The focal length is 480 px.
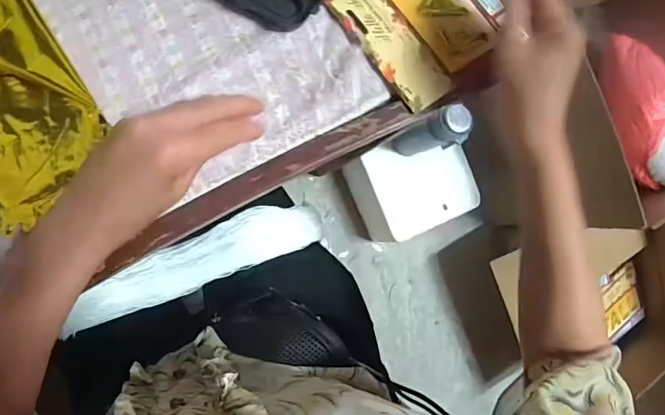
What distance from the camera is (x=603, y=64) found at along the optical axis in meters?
0.862

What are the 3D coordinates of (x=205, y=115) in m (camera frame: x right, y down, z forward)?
(-0.084, -0.064, 0.312)

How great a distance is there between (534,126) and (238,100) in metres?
0.218

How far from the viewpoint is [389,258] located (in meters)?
1.150

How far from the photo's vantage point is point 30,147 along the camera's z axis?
1.140ft

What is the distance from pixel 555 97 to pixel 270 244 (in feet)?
1.169

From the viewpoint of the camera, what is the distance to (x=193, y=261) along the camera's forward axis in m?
0.541

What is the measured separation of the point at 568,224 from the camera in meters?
0.350

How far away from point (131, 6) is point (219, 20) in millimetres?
82

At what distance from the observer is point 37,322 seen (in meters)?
0.259

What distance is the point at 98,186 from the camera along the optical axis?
27.2 cm

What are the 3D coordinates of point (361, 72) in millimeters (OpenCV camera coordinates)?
(27, -119, 408)

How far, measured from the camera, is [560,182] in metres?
0.347

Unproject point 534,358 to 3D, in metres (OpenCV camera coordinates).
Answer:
(0.178, 0.123, 0.372)

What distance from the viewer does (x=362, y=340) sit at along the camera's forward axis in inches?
21.87

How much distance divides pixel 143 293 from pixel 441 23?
437 millimetres
